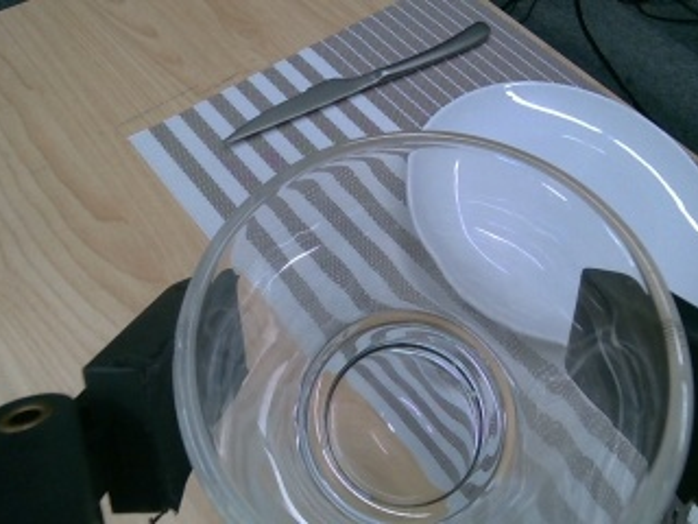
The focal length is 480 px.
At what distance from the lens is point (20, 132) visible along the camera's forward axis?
0.318m

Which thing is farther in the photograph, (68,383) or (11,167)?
(11,167)

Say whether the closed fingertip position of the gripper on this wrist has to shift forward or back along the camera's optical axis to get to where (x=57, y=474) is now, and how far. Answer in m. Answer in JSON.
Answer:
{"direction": "back", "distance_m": 0.060}

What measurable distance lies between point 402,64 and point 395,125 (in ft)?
0.182

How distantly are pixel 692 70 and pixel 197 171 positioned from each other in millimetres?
1576

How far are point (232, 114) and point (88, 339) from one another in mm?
172

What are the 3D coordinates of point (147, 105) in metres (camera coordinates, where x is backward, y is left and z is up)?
(-0.332, 0.139, 0.108)

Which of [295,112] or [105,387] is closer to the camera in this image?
[105,387]

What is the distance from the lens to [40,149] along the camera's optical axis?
1.027 ft

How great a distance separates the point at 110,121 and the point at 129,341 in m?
0.305

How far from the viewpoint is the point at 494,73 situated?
1.185ft

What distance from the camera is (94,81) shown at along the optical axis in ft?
1.118

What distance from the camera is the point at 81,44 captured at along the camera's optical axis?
1.168 ft

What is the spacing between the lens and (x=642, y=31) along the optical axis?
139.7 centimetres

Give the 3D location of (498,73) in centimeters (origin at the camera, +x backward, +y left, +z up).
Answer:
(-36.2, -11.6, 14.6)

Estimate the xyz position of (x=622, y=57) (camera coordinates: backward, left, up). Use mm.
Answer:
(-1338, -795, 592)

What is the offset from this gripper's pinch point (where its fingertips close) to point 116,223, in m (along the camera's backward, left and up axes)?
(-0.178, 0.152, 0.029)

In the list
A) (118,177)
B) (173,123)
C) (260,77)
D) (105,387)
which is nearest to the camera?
(105,387)

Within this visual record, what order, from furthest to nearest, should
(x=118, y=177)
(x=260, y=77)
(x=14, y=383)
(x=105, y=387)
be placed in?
(x=260, y=77) > (x=118, y=177) > (x=14, y=383) > (x=105, y=387)

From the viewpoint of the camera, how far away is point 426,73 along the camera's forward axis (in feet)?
1.174

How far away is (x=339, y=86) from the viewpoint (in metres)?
0.342

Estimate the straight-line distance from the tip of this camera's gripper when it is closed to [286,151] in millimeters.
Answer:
229

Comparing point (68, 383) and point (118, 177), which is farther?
point (118, 177)

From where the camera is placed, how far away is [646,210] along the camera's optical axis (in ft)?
0.994

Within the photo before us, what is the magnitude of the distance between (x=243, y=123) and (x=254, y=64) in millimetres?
58

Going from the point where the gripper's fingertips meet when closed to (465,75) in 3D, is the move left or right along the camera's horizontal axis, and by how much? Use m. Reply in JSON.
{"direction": "right", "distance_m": 0.077}
